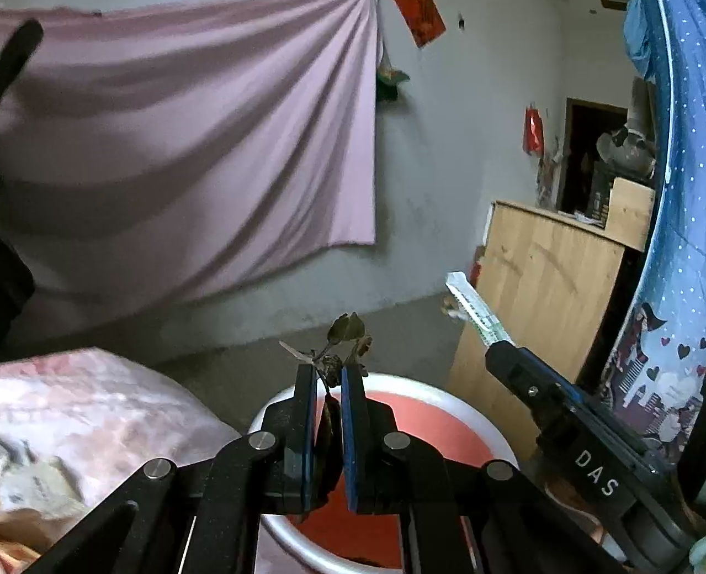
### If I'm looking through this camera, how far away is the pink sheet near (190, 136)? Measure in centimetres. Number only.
83.6

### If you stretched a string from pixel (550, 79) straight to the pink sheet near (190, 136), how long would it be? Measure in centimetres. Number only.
353.2

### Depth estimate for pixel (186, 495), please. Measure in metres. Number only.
0.062

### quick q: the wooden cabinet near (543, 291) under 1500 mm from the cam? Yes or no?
Yes.

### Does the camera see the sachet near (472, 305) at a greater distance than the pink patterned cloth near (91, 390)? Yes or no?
No.

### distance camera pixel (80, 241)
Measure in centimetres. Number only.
70.3

